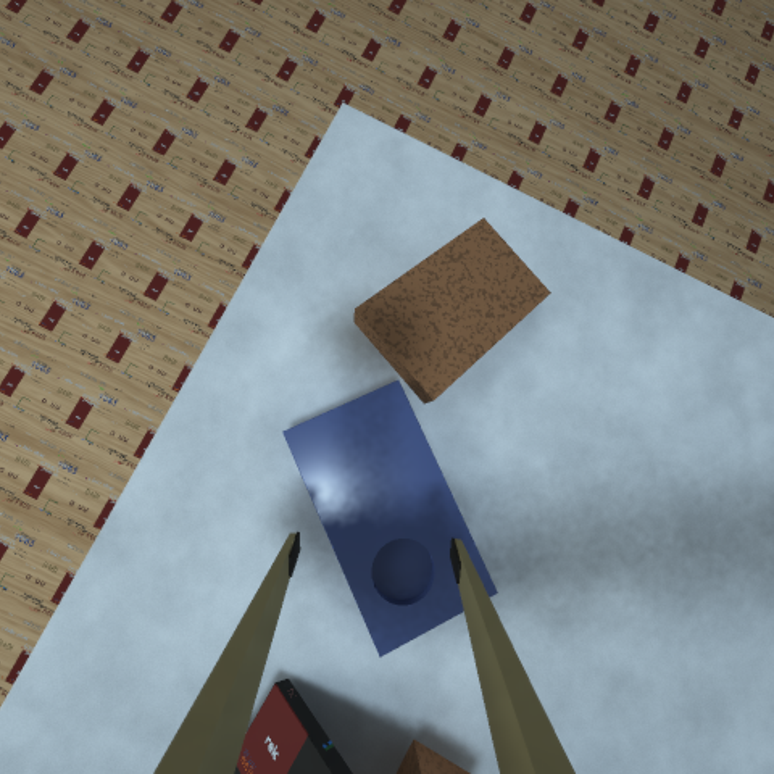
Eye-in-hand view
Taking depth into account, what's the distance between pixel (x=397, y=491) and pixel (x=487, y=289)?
Approximately 6 inches.
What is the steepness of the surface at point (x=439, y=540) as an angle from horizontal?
Approximately 0°.
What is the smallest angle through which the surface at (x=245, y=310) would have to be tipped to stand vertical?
Approximately 90°.
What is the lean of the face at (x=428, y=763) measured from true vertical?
Approximately 0°.
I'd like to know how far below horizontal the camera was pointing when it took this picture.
Approximately 81°.
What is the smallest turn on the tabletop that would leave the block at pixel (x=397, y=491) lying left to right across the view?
Approximately 65°.
